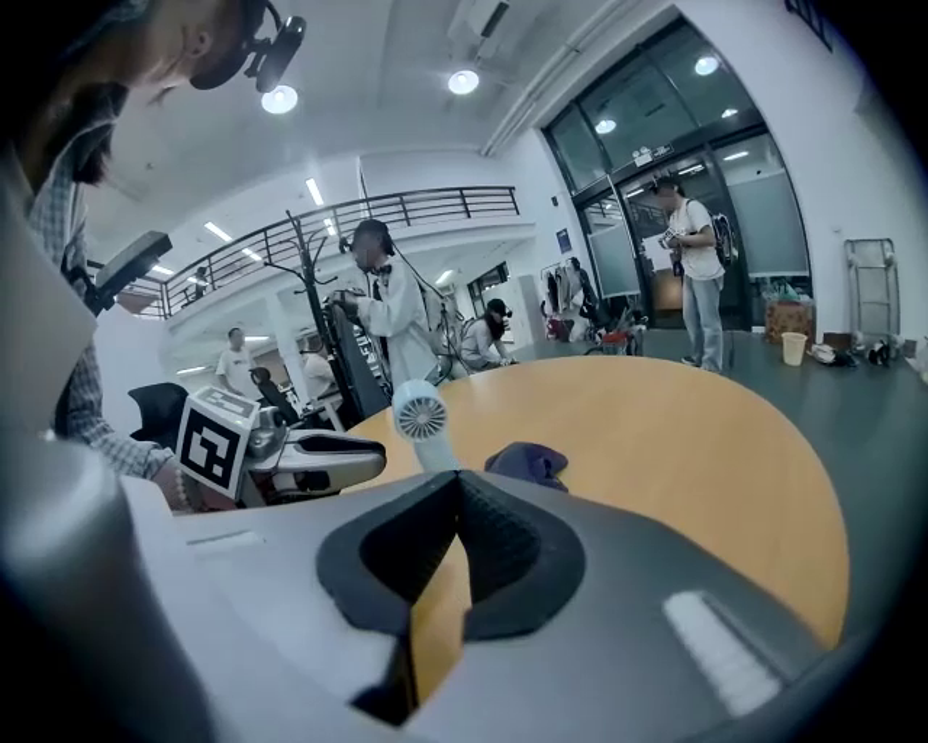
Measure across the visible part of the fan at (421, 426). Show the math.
Real size ≈ 5.3 cm
Opposite edges: (398, 432), (446, 421)
Size in pixels = √((446 − 398)² + (432 − 421)²) = 49 px
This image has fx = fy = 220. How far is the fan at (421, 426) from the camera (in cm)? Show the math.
Depth = focal length × real size ÷ size in pixels = 220 × 5.3 ÷ 49 = 23.8 cm
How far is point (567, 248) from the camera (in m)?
3.412
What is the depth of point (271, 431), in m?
0.168
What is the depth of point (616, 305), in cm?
319.1
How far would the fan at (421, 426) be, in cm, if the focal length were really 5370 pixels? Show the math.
Depth = focal length × real size ÷ size in pixels = 5370 × 5.3 ÷ 49 = 580.8 cm
